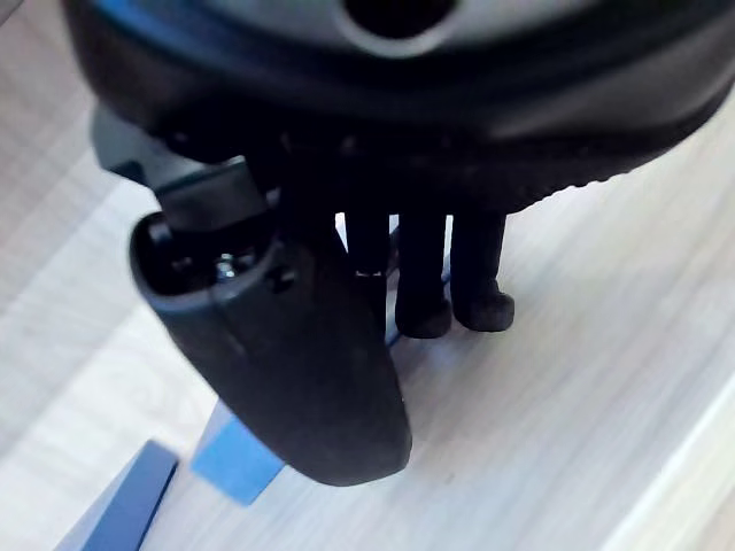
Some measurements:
Is it the case that the spot at (338, 465) is closer to the camera than the spot at (134, 378)? Yes or no? yes
Compute the depth of the spot at (230, 387) in camera coordinates. Measure in metres. Use a full sentence. In camera coordinates, the spot at (230, 387) has a depth of 0.061 m.
From the camera, how far is the spot at (546, 176), in metres? Use a full sentence. The picture puts the spot at (546, 176) at a depth of 0.063 m.
Find the distance between the spot at (363, 375) and the camera. Measure in metres. Use a full sentence. The distance between the lens and the spot at (363, 375) is 0.069 m.
Is the spot at (51, 372) or is the spot at (346, 479) the farther one from the camera? Use a full sentence. Depth comparison of the spot at (51, 372) and the spot at (346, 479): the farther is the spot at (51, 372).
Give an estimate of the distance between the spot at (363, 375) and the spot at (51, 372). Measure in metres. Use a full sentence. Measured point to point, the spot at (363, 375) and the spot at (51, 372) are 0.445 m apart.
What's the 3D distance the spot at (338, 465) to the spot at (230, 387), in metres? Use a full sentence. The Euclidean distance from the spot at (338, 465) to the spot at (230, 387) measures 0.029 m.
